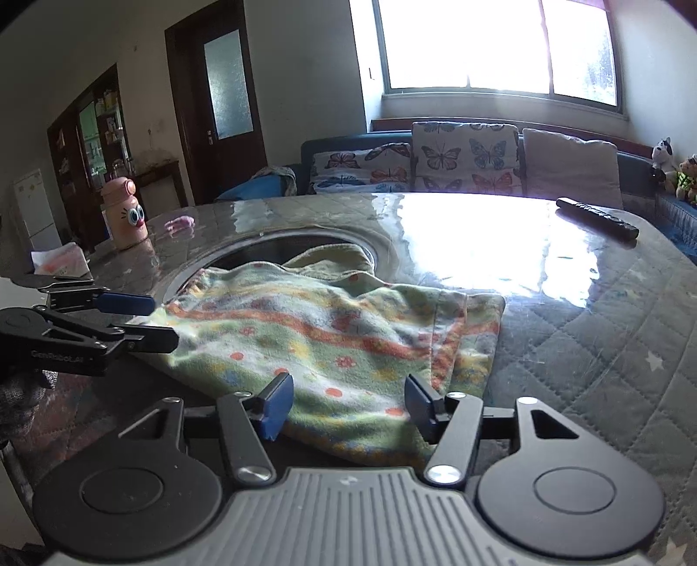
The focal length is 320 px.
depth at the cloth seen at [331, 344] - 0.7 feet
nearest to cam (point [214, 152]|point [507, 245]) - point [507, 245]
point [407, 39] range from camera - 6.5 feet
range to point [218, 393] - 0.6 feet
